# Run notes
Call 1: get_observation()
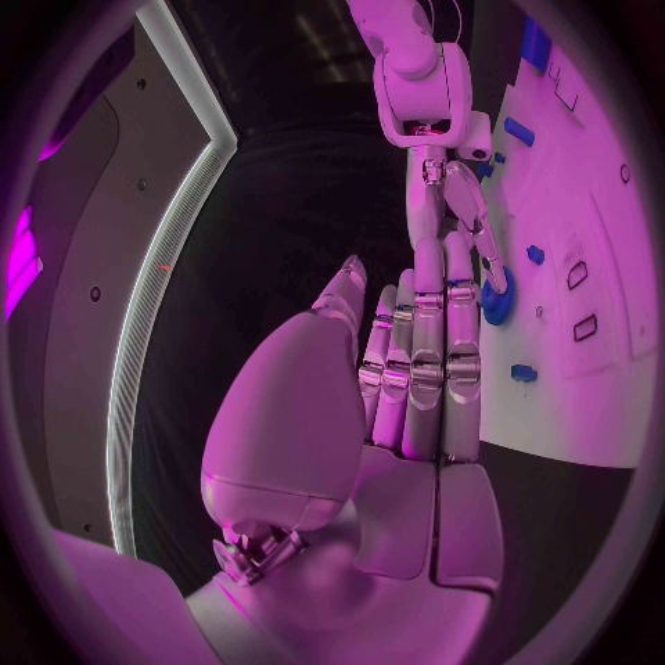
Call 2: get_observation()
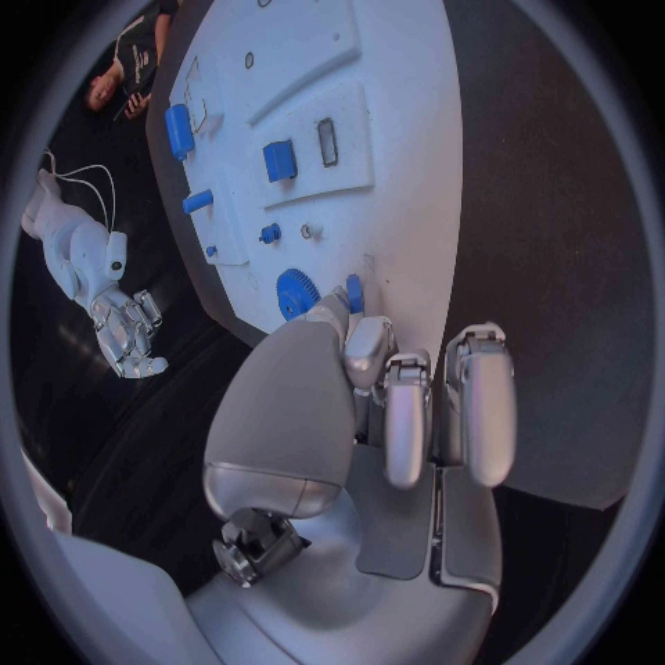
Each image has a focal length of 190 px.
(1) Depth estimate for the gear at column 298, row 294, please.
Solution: About 7.1 inches.
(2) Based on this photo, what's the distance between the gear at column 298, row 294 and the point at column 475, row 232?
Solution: About 6.0 inches.
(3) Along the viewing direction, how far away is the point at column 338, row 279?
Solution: About 6.3 inches.
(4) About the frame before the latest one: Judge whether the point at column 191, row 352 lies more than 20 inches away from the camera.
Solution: Yes.
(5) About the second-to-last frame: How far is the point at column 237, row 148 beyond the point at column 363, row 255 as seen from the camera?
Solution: About 23.4 inches.
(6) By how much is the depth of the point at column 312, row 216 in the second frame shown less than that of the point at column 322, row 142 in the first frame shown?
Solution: 32.8 inches.
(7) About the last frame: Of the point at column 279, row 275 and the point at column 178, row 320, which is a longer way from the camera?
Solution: The point at column 178, row 320.
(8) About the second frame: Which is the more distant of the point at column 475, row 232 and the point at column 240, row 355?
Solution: The point at column 240, row 355.
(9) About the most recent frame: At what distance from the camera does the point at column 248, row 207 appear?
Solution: About 6.9 inches.
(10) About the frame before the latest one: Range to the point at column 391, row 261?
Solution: About 26.9 inches.
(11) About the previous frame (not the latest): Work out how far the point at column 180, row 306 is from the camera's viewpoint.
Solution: About 38.2 inches.
